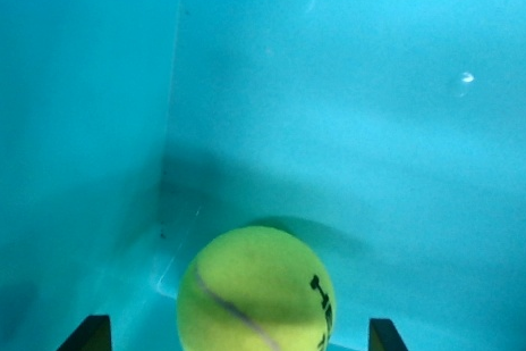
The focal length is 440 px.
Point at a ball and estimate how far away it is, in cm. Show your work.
Position in the image: (255, 299)
Edges: (177, 310), (334, 310)
Size in pixels = 334 - 177 = 157 px
Physical size ≈ 6.3 cm
Distance = focal length * physical size / size in pixels = 440 * 6.3 / 157 = 17.7 cm
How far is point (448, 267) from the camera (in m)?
0.200
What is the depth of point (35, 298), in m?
0.133
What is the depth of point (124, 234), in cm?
18.2
